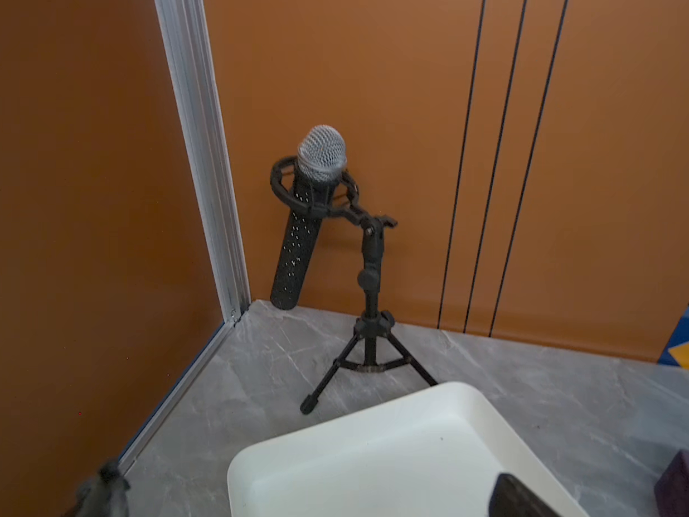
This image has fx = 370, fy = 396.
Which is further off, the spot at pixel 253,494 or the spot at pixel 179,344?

The farther one is the spot at pixel 179,344.

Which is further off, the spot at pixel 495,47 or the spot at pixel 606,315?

The farther one is the spot at pixel 606,315.

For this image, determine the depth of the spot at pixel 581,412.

Maybe 427 millimetres.

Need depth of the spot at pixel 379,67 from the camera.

Looks like 477 millimetres.

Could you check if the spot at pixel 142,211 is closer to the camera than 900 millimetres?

yes

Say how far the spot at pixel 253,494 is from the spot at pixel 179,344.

approx 267 millimetres

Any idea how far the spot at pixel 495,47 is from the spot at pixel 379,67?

About 127 millimetres, straight-line.

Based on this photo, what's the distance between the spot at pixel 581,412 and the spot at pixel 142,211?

558 millimetres or so.

